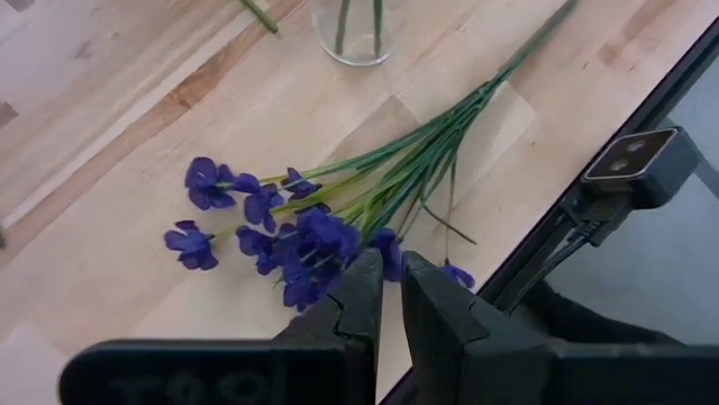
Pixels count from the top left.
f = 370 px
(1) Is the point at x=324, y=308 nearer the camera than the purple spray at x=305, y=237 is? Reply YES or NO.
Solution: YES
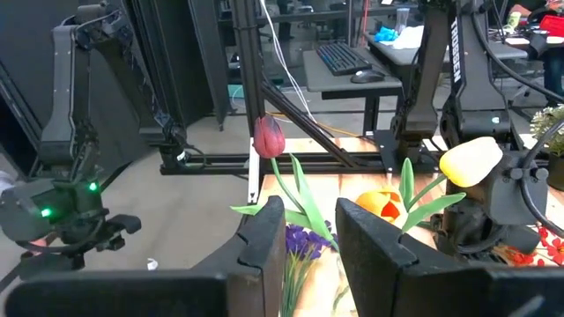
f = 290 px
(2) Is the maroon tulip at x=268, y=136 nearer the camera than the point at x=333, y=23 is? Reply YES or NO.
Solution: YES
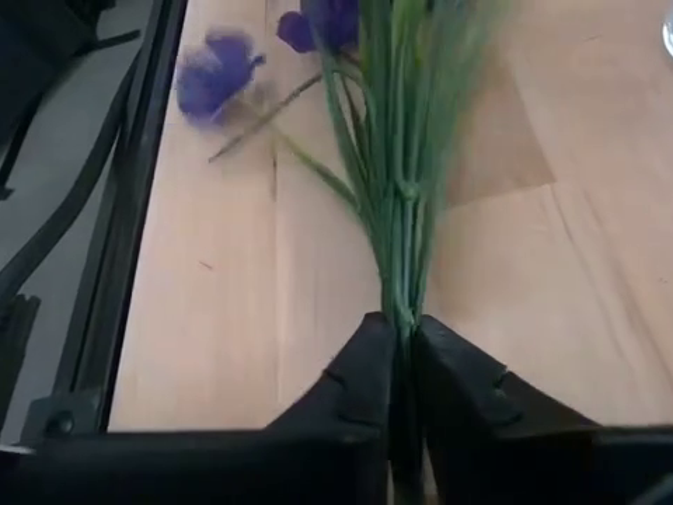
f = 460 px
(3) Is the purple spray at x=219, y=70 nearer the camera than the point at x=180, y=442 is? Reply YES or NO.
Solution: NO
